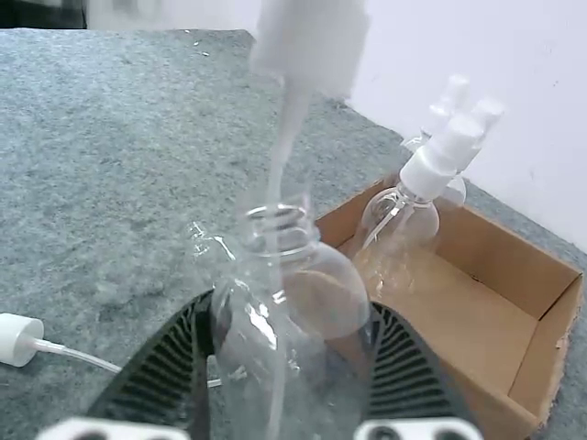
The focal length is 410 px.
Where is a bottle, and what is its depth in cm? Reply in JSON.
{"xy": [292, 346], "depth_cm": 11.0}
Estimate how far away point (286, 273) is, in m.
0.11
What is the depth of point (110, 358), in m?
0.21
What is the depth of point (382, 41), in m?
0.53
